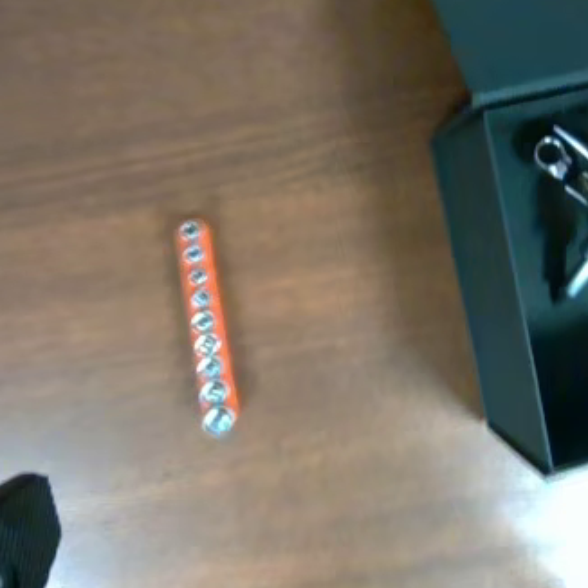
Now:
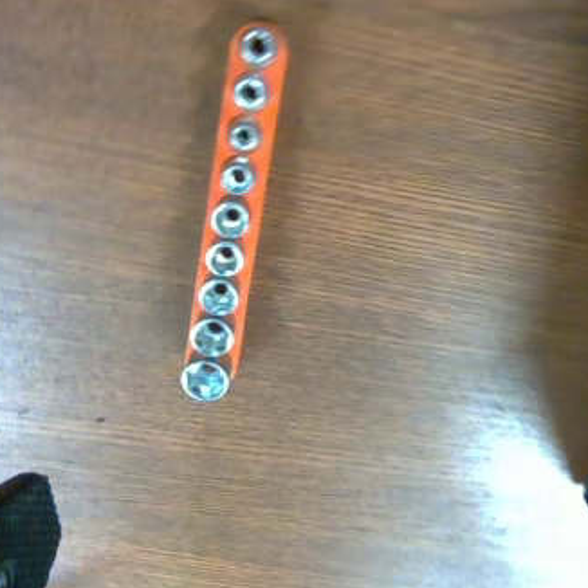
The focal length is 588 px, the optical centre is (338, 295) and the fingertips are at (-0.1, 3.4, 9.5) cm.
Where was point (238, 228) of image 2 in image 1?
[210, 325]
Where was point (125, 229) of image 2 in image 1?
[148, 351]
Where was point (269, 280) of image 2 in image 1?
[240, 352]
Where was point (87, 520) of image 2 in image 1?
[175, 554]
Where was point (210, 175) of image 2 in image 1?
[185, 302]
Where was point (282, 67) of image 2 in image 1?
[206, 236]
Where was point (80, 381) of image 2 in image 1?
[144, 457]
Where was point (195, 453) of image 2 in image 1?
[229, 481]
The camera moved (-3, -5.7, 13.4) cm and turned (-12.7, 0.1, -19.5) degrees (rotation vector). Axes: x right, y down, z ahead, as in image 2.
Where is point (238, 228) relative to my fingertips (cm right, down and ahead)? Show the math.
Same point in image 1: (210, 325)
Lens distortion: small
Corrected for the turn = (210, 325) rotated by (12.7, -0.1, 19.5) degrees = (226, 150)
Parallax in y = 150 - 228 = -78 px
Pixels from centre = 150 - 295 = -145 px
Depth = (focal length * move down - pixels from centre * move ahead) / parallax = (588 * (-5.7) - (-145) * 13.4) / (-78) = (-3351.6 - (-1943)) / (-78) = -1408.6 / (-78) = 18.1 cm
Right of the camera = (x - centre x) * depth / focal length = (238 - 338) * 18.1 / 588 = -3.1 cm
Down from the camera = (y - centre y) * depth / focal length = (228 - 295) * 18.1 / 588 = -2.1 cm
Offset = (right, down, depth) - fingertips = (-3.1, -2.1, 18.1) - (-0.1, 3.4, 9.5) = (-3.0, -5.5, 8.6) cm
Between the fingers? no
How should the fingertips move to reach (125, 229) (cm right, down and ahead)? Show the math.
Same point in image 1: (148, 351)
Lens distortion: small
Corrected for the turn = (148, 351) rotated by (12.7, -0.1, 19.5) degrees = (158, 154)
Parallax in y = 154 - 229 = -75 px
Pixels from centre = 154 - 295 = -141 px
Depth = (focal length * move down - pixels from centre * move ahead) / parallax = (588 * (-5.7) - (-141) * 13.4) / (-75) = (-3351.6 - (-1889.4)) / (-75) = -1462.2 / (-75) = 19.5 cm
Right of the camera = (x - centre x) * depth / focal length = (125 - 338) * 19.5 / 588 = -7.1 cm
Down from the camera = (y - centre y) * depth / focal length = (229 - 295) * 19.5 / 588 = -2.2 cm
Offset = (right, down, depth) - fingertips = (-7.1, -2.2, 19.5) - (-0.1, 3.4, 9.5) = (-7.0, -5.6, 10.0) cm
Between the fingers? no
